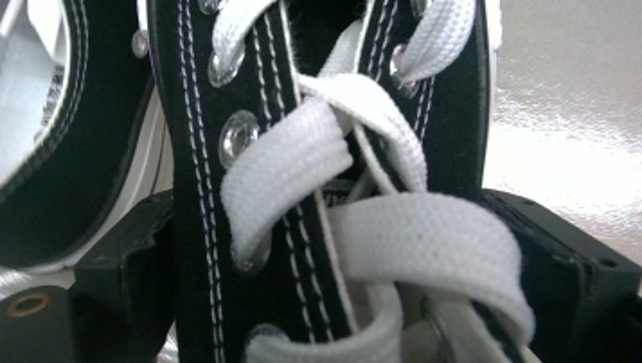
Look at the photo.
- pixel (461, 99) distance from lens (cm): 7
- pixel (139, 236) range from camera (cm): 7
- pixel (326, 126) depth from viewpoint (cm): 6
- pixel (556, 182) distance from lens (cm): 32
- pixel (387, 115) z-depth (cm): 6
